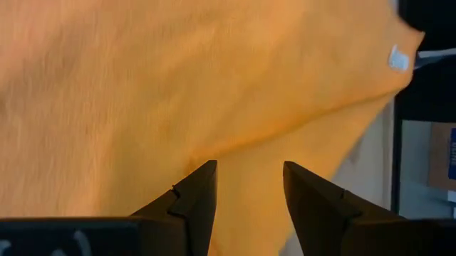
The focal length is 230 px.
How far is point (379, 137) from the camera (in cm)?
23.9
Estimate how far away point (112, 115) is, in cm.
11.0
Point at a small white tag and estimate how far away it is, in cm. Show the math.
Pixel: (397, 61)
Edges: (389, 55), (408, 60)
Size in pixels = sqrt((408 - 389)^2 + (60 - 55)^2) = 20 px
Actual size ≈ 2.1 cm
Depth = focal length * actual size / size in pixels = 230 * 2.1 / 20 = 24.1 cm
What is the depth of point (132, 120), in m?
0.115
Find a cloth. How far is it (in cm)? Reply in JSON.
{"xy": [154, 85], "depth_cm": 11.9}
